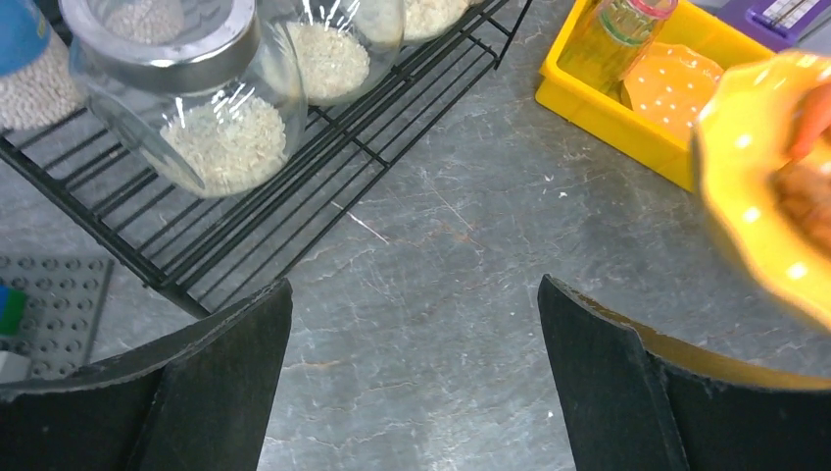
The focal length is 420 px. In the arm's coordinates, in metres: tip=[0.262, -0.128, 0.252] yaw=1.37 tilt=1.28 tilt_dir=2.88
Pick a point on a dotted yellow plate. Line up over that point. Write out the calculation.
Dotted yellow plate: pixel (743, 128)
Spot straight below the gripper: (360, 365)
Gap right in the picture: about 0.209 m
Gap up in the picture: about 0.121 m
Picture right, in the arm's axes = (cos(yaw), sin(yaw)) = (cos(1.37), sin(1.37)) = (0.199, 0.980)
Picture up, in the arm's axes = (-sin(yaw), cos(yaw)) = (-0.980, 0.199)
Move = gap right * picture right + gap up * picture up = 0.209 * (0.199, 0.980) + 0.121 * (-0.980, 0.199) = (-0.077, 0.229) m
New position = tip + move = (0.262, -0.128) + (-0.077, 0.229) = (0.185, 0.101) m
Length of the move = sqrt((-0.077)^2 + 0.229^2) = 0.242 m
Already lined up (within 0.02 m)? 0.242 >= 0.02, so no
